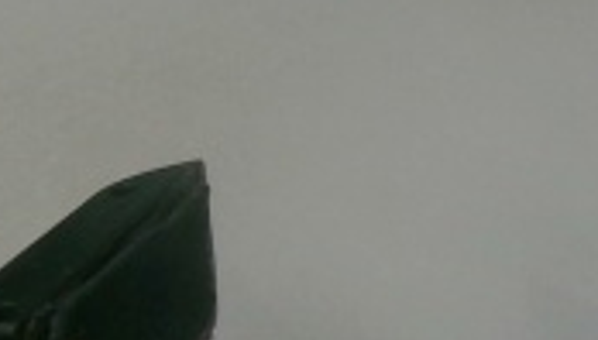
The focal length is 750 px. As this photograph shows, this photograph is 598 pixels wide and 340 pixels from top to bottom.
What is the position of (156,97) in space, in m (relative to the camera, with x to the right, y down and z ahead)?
(-0.049, -0.026, 0.282)

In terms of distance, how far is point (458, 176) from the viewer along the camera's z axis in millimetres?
237

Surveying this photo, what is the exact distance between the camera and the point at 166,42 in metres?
0.307

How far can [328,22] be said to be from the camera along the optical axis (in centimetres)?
30.8

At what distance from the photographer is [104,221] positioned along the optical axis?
78 mm

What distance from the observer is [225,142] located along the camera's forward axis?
0.261 m

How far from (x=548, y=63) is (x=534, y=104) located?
26 millimetres

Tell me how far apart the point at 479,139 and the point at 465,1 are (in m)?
0.087

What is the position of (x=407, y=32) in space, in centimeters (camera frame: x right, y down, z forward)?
(4.4, -5.5, 29.7)

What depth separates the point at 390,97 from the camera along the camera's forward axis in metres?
0.269

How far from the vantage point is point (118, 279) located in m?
0.072

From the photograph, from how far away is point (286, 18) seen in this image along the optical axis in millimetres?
313

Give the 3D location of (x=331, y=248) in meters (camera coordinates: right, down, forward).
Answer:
(0.011, 0.023, 0.222)

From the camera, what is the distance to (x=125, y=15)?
32.4 cm

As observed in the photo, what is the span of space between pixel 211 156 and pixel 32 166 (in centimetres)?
5.6

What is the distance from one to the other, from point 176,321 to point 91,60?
23.7 cm

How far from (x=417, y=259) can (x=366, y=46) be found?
0.355 ft
